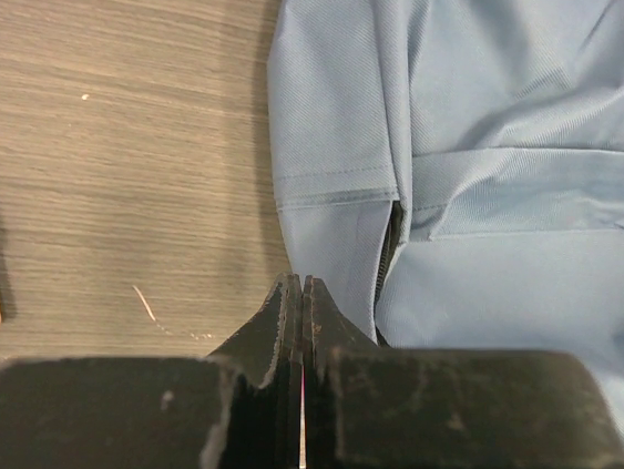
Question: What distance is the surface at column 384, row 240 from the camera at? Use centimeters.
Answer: 24.9 cm

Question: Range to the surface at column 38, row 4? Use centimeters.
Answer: 24.3 cm

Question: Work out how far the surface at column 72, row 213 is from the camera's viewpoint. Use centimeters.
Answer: 24.7 cm

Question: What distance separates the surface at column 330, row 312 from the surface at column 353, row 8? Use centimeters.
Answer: 19.1 cm

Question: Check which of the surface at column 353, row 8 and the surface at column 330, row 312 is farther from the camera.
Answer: the surface at column 353, row 8

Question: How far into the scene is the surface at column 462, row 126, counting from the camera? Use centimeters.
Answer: 28.0 cm

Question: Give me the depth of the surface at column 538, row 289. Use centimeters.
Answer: 31.5 cm

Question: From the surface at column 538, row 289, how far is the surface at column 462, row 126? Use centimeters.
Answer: 13.3 cm

